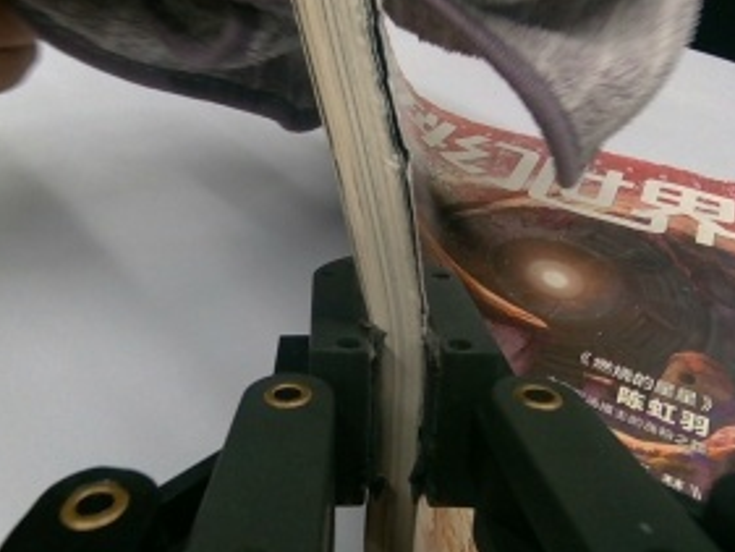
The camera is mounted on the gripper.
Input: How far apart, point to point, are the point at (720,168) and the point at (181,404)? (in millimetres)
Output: 289 millimetres.
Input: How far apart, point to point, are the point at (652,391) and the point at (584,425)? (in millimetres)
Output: 136 millimetres.
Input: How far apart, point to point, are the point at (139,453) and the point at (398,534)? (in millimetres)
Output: 100 millimetres.
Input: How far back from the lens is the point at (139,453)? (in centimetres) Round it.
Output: 16 centimetres.
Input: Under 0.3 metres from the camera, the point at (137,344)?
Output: Yep.
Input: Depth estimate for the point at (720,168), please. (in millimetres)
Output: 303 millimetres.
